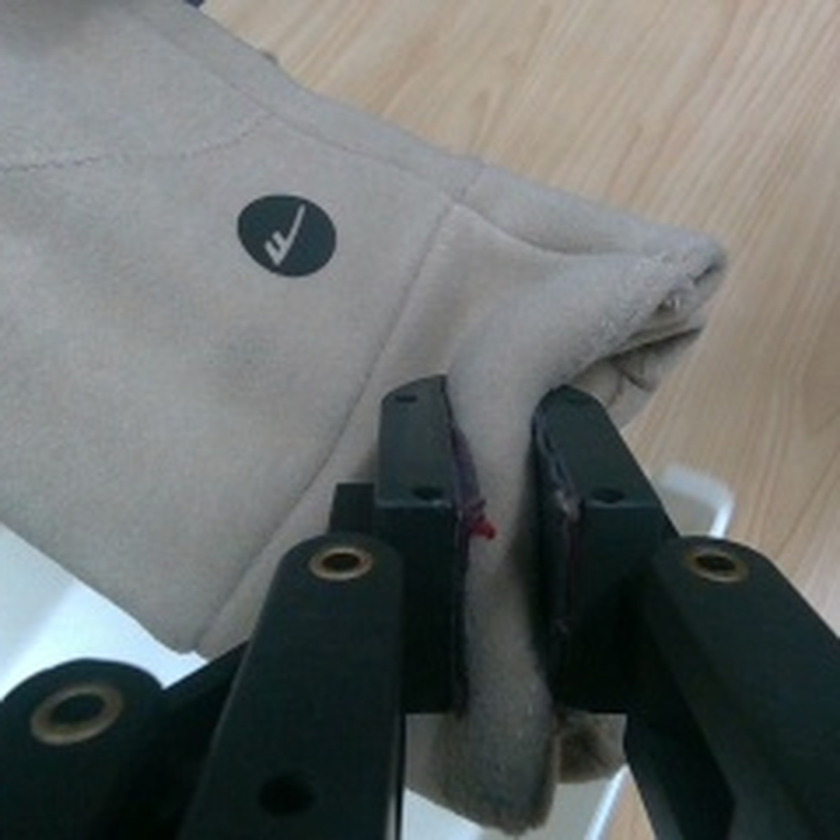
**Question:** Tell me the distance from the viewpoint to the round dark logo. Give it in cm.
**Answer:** 13.4 cm

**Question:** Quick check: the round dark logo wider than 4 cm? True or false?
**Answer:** false

